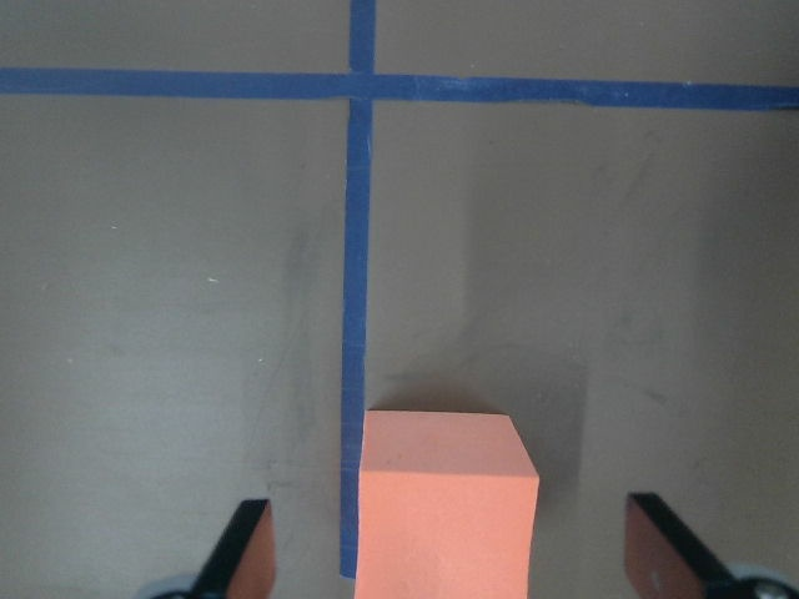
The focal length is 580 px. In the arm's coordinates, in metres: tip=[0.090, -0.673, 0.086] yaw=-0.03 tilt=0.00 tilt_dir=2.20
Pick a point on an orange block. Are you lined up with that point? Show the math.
Orange block: pixel (447, 493)
Spot straight below the gripper: (436, 450)
Offset right in the image ≈ 0.003 m
Offset up in the image ≈ -0.011 m
Image right, in the arm's axes = (cos(yaw), sin(yaw)) = (cos(-0.03), sin(-0.03)) = (1.000, -0.030)
Image up, in the arm's axes = (-sin(yaw), cos(yaw)) = (0.030, 1.000)
Move = offset right · image right + offset up · image up = 0.003 · (1.000, -0.030) + (-0.011) · (0.030, 1.000) = (0.003, -0.011) m
Target = tip + move = (0.090, -0.673) + (0.003, -0.011) = (0.093, -0.684) m
Length of the move = √(0.003² + (-0.011)²) = 0.011 m
Lined up (within 0.02 m)? 0.011 < 0.02, so yes
